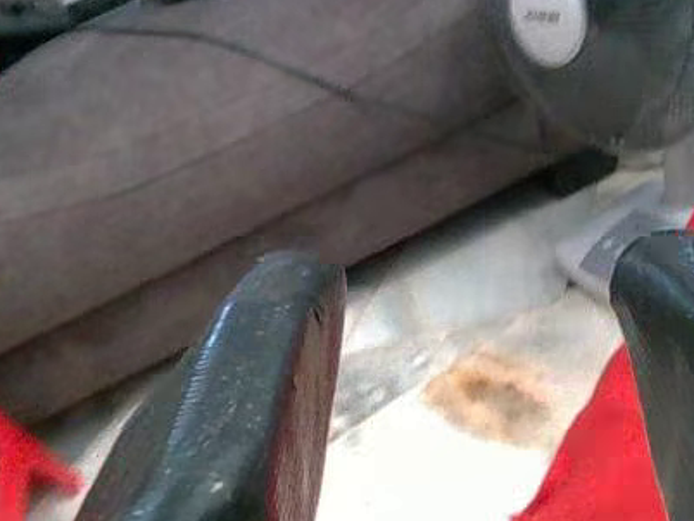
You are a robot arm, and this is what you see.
What's the z-distance of pixel <320, 311> from the camera?
83mm
Tell me if pixel <691, 283> is farther away than pixel <11, 76>. True or false?
false
Depth reading at pixel <145, 94>?
801mm
Depth estimate for pixel <466, 468>, please.
752mm
I want to know how far pixel <546, 425> is from the camera.
760mm
Work out how far pixel <227, 62> is from the camera's viewpoint.
808mm
